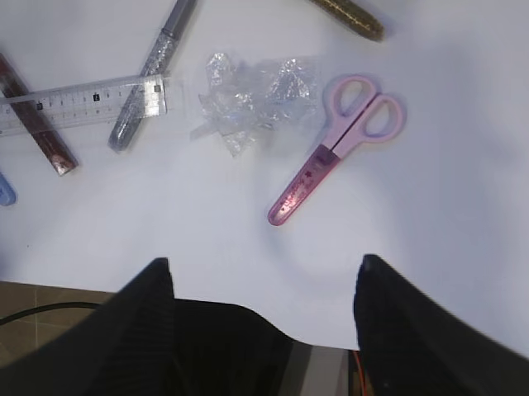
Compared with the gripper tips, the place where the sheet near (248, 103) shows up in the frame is higher.
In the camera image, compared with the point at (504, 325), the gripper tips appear higher.
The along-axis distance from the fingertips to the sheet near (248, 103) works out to 8 in.
